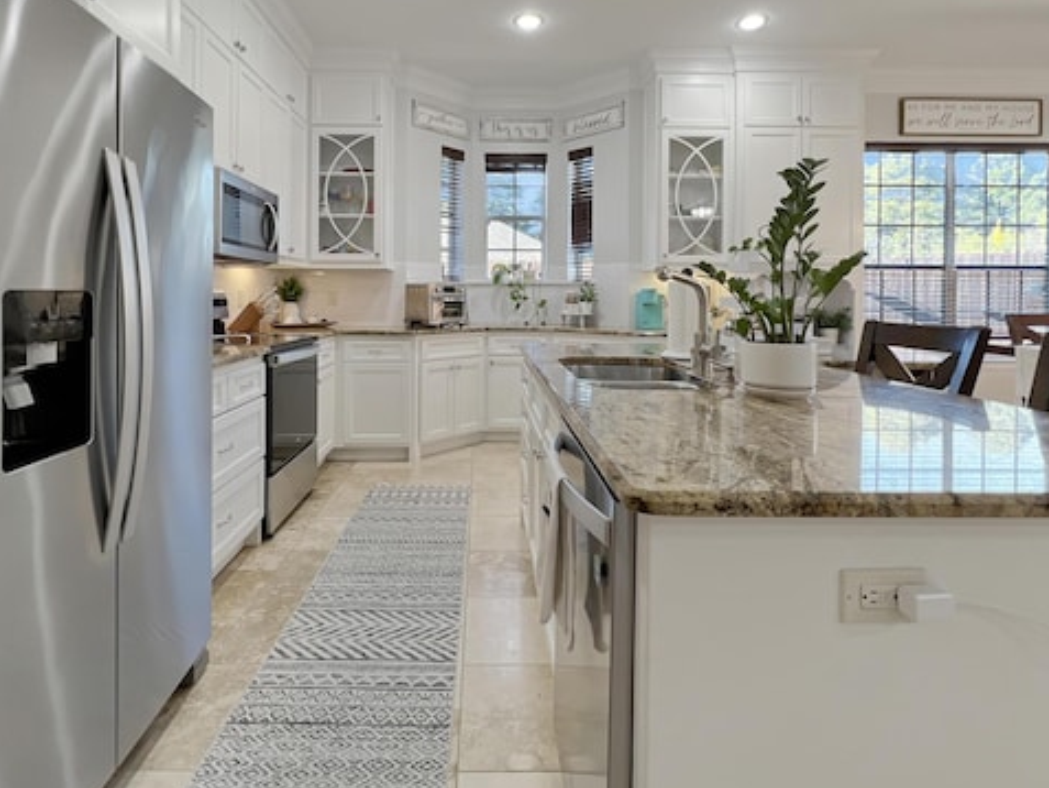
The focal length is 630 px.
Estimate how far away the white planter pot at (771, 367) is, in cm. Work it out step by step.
Opposite edges: (736, 367), (817, 369)
True size ≈ 20.8 cm
Size in the image = √((817 − 736)² + (369 − 367)²) = 81 px
Depth = focal length × true size ÷ size in the image = 630 × 20.8 ÷ 81 = 161.8 cm
